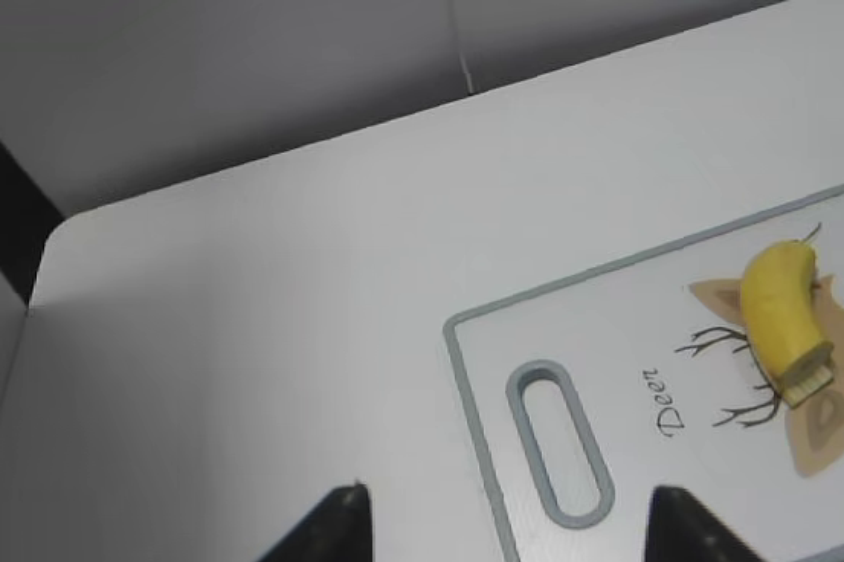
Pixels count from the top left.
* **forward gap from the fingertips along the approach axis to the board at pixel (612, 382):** 0.30 metres
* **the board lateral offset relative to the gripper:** right by 0.07 metres
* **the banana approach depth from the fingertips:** 0.27 metres
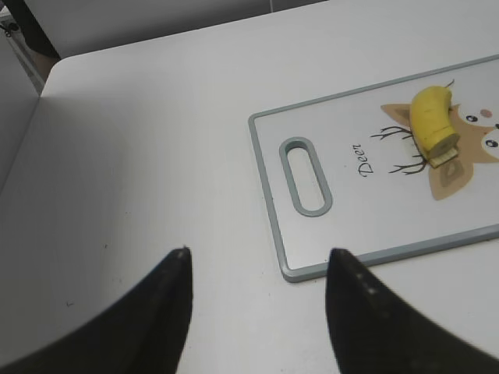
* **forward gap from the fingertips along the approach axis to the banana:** 0.27 metres
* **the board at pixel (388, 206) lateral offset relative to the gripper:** right by 0.13 metres
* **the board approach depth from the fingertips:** 0.23 metres
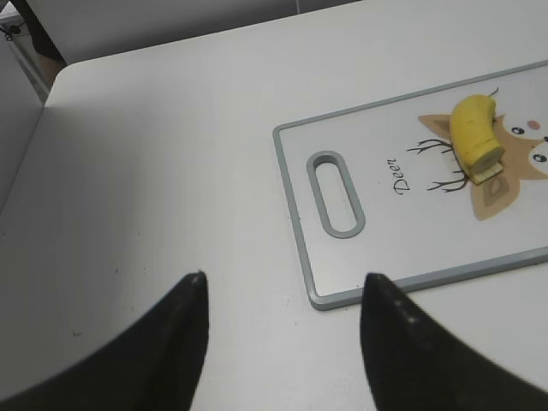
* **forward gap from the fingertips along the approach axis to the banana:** 0.27 metres
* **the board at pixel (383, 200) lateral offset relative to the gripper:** right by 0.10 metres
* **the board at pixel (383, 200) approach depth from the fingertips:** 0.26 metres
